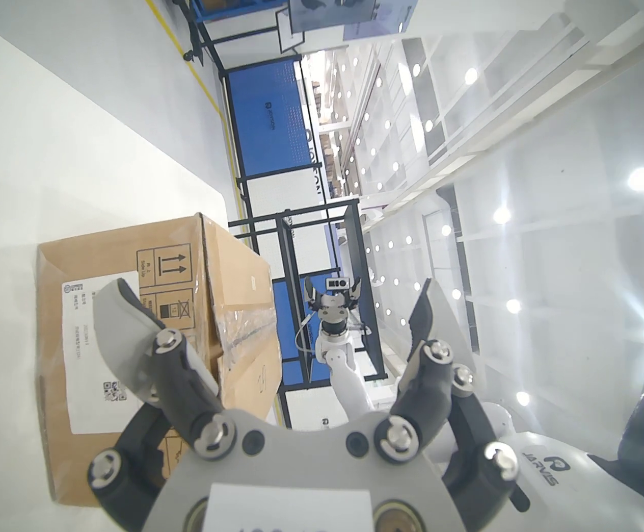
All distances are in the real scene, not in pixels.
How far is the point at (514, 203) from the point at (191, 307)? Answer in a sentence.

That's roughly 5.7 metres.

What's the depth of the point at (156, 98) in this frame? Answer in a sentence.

It's 1.5 metres away.

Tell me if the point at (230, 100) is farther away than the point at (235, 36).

yes

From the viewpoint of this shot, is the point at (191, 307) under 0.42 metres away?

yes

